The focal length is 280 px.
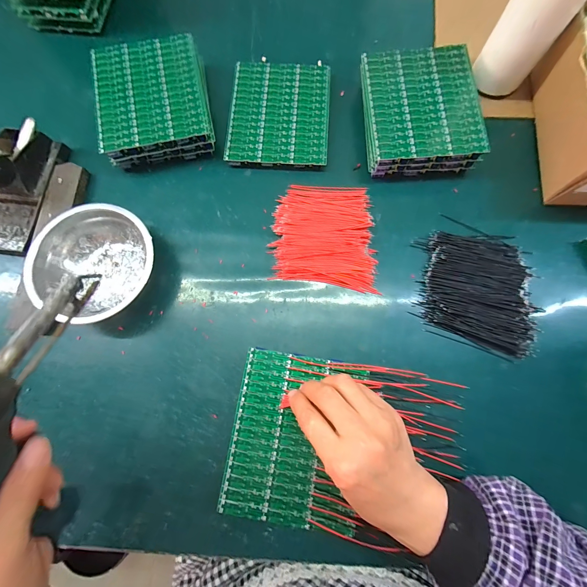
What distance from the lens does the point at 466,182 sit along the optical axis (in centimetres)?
35.0

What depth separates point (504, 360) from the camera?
0.298 m

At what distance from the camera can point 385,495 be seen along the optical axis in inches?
8.16

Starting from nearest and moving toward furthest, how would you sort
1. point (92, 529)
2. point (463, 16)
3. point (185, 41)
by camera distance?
point (92, 529), point (185, 41), point (463, 16)

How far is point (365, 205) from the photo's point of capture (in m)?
0.339

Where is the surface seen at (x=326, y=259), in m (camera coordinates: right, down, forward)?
(0.037, -0.039, 0.321)

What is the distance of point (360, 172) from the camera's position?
35.6 centimetres

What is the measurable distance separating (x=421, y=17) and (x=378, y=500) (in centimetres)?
58.8

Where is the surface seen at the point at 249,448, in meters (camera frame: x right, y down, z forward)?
(-0.042, 0.149, 0.273)

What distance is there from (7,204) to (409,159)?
0.478 m

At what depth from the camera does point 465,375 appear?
296 mm

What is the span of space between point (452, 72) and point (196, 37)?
34.1 cm

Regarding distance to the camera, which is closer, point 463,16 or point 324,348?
point 324,348

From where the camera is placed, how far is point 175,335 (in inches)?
12.39

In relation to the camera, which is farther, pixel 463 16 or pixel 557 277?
pixel 463 16

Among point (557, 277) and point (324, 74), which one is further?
point (324, 74)

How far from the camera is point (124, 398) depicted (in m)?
0.300

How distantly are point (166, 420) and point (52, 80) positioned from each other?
1.482 ft

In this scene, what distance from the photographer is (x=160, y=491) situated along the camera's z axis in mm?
278

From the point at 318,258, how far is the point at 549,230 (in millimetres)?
275

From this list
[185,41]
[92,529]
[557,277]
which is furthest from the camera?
[185,41]

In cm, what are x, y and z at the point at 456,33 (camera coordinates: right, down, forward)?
(22.2, -35.5, 38.8)

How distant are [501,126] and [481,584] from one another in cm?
47.1
